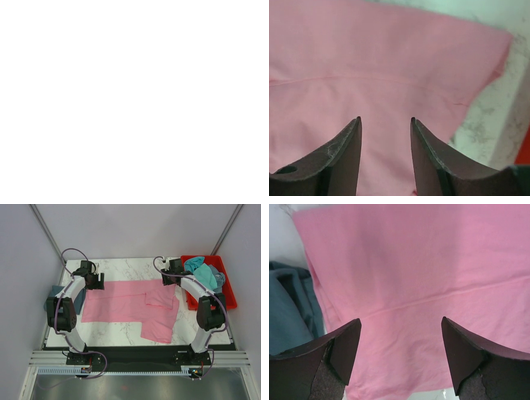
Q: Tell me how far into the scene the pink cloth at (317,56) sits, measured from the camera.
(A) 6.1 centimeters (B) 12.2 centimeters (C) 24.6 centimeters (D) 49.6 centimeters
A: (C) 24.6 centimeters
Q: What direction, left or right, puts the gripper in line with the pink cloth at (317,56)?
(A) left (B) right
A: (A) left
